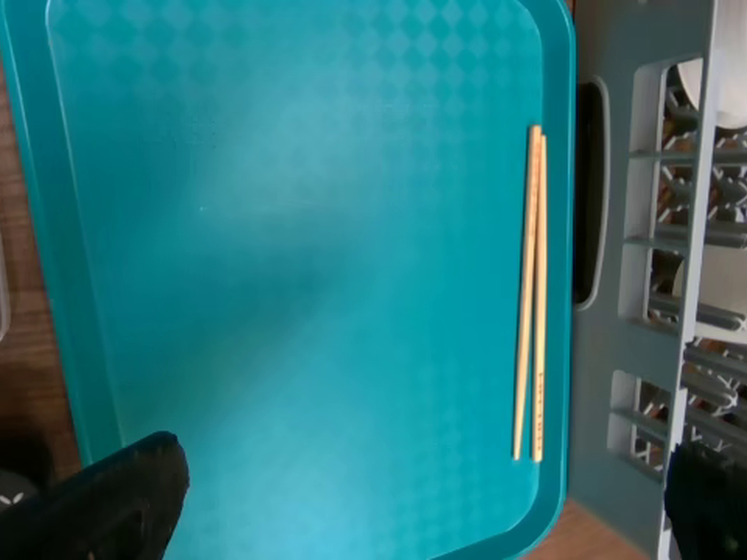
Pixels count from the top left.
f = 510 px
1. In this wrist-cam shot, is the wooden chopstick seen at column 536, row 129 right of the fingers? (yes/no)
Yes.
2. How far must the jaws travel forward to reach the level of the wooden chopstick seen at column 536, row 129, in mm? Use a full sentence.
The approach-axis offset between the TCP and the wooden chopstick seen at column 536, row 129 is 275mm.
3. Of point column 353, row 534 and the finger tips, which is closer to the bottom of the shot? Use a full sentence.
Point column 353, row 534 is nearer the bottom of the shot than the finger tips.
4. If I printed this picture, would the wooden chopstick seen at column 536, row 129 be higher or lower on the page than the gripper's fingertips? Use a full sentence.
The wooden chopstick seen at column 536, row 129 is higher in the picture.
